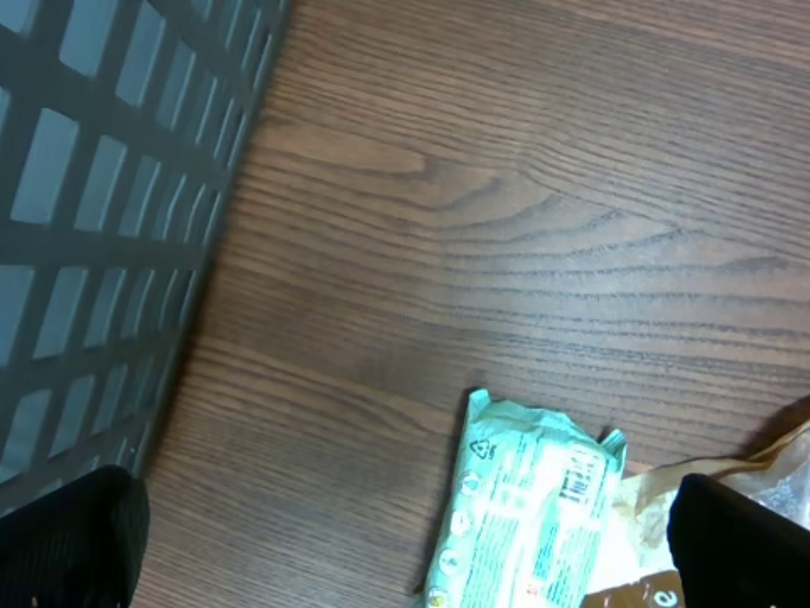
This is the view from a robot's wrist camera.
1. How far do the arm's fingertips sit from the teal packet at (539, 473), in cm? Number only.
18.1
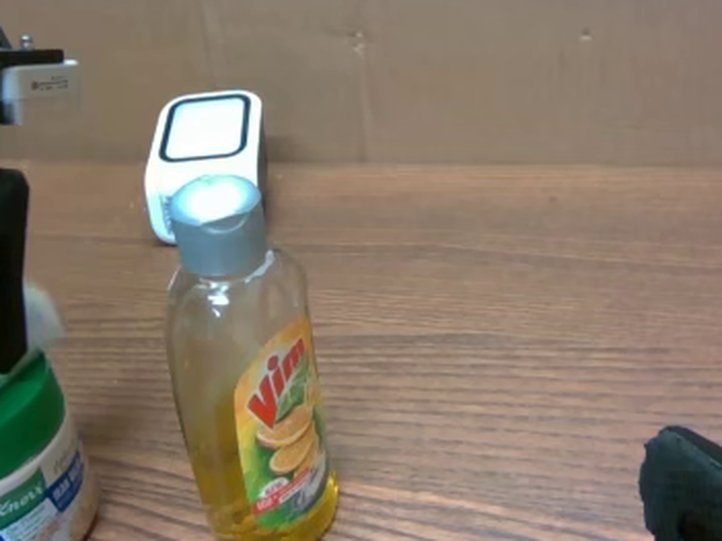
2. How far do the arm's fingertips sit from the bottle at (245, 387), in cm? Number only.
13.8
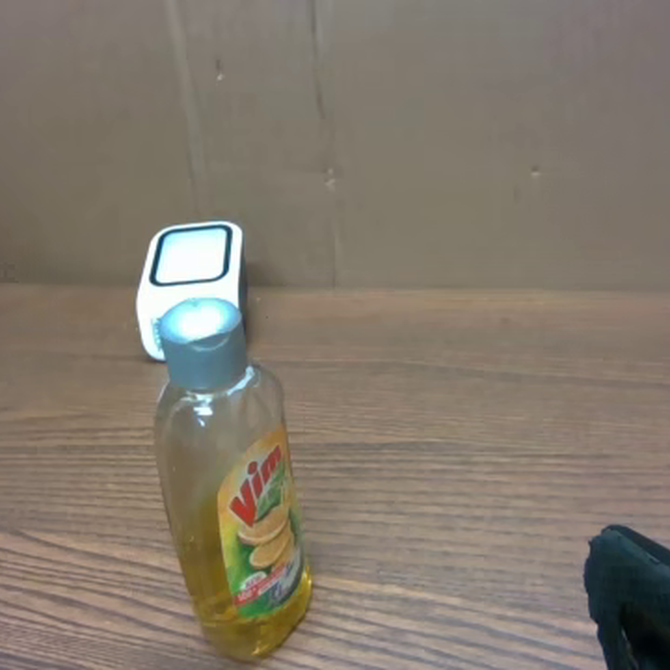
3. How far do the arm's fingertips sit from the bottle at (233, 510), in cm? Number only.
14.4
